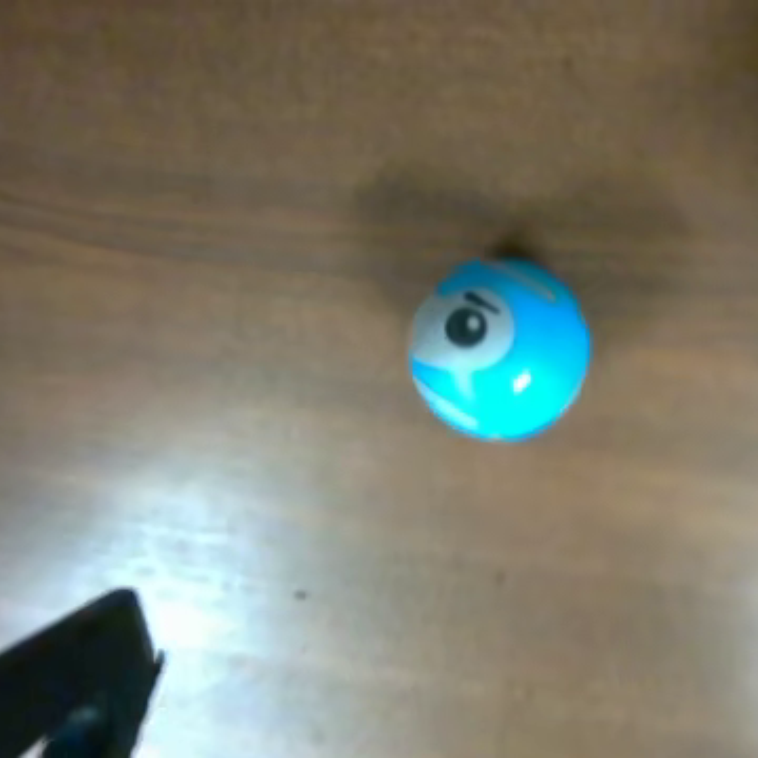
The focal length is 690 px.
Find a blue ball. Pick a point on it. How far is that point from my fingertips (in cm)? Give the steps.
Where the fingertips would meet: at (474, 622), depth ≈ 9.5 cm
Blue ball: at (502, 340), depth ≈ 20.4 cm
Ahead = object depth - fingertip depth = 20.4 - 9.5 = 10.9 cm
Right of the fingertips ≈ 0.7 cm
Down from the fingertips ≈ -4.6 cm
Total distance = √(ahead² + right² + down²) = √(10.9² + 0.7² + (-4.6)²) = 11.9 cm
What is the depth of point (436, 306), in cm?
20.7
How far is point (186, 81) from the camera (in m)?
0.26
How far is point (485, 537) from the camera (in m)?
0.28
